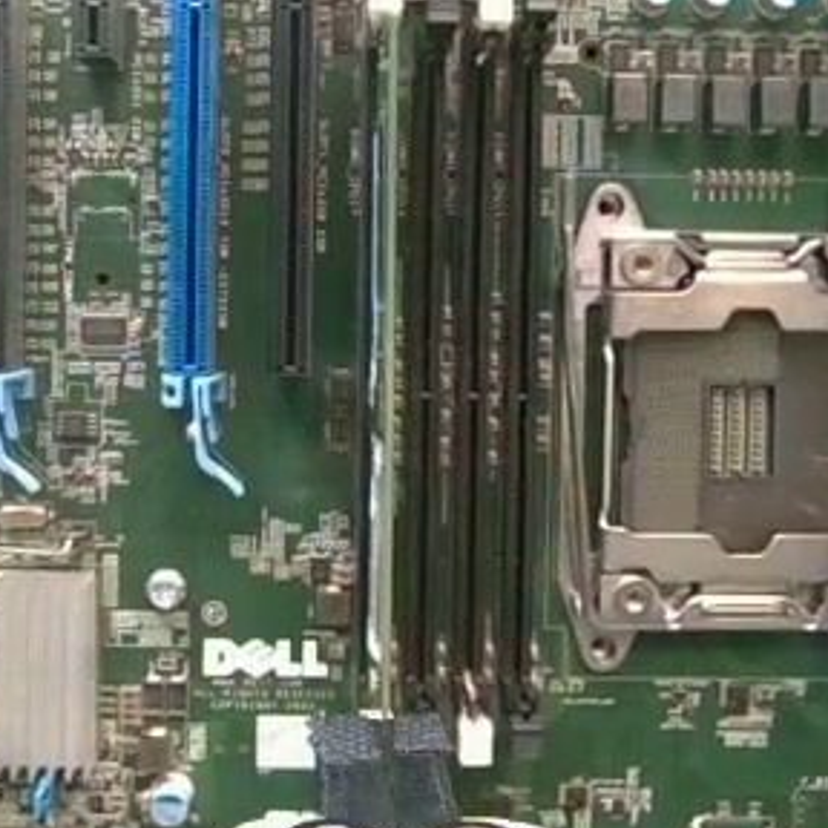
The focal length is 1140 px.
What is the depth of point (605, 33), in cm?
24.1
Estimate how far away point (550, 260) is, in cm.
24.1
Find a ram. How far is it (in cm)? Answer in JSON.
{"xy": [380, 349], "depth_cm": 23.3}
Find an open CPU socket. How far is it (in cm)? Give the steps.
Location: (743, 418)
Opposite edges: (747, 629), (751, 233)
Apparent span = √((751 − 747)² + (629 − 233)²) = 396 px
Physical span ≈ 8.4 cm
Depth = focal length × physical span / apparent span = 1140 × 8.4 / 396 = 24.2 cm
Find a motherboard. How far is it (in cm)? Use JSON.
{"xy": [127, 202], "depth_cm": 24.2}
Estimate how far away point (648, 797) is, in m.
0.244
